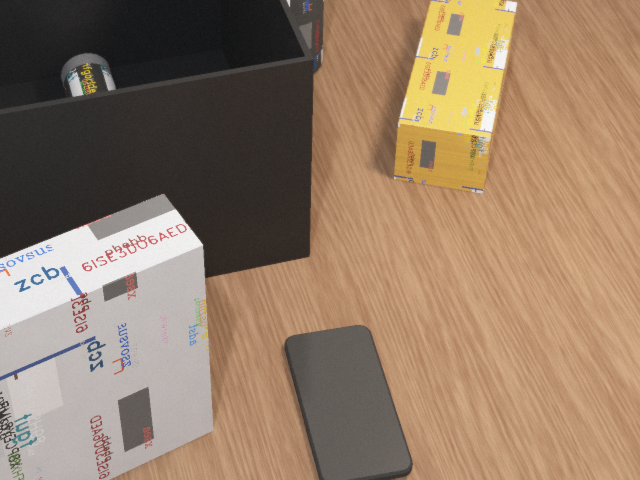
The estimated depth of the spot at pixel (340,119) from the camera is 138 cm.
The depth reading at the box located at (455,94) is 130 cm.
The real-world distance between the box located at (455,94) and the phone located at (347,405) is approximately 33 cm.
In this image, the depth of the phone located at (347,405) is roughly 114 cm.
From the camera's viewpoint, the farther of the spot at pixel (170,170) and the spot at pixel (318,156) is the spot at pixel (318,156).
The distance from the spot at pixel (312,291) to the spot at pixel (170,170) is 18 cm.
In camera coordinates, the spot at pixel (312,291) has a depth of 123 cm.
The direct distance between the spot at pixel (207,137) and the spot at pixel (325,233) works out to 19 cm.
